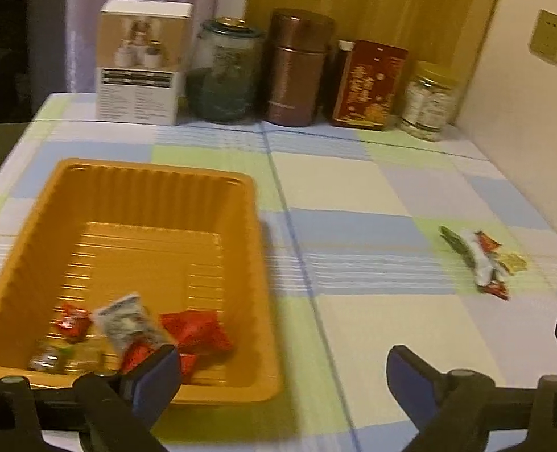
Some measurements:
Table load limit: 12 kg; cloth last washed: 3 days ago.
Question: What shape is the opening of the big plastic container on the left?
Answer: Rectangular with rounded corners

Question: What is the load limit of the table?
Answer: The table's load limit is 12 kg.

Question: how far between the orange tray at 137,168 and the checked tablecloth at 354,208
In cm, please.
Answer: About 28.4 cm, straight-line.

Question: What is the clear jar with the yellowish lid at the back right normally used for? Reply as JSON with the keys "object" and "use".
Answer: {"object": "jar", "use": "storing food or other small items"}

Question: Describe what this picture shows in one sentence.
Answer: A robot's gripper is over a table with a checked cloth, where an orange-yellow bin holds some small colourful items, more small items lie to the right, and jars and boxes stand at the back.

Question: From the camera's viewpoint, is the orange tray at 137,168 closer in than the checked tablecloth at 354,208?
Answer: yes

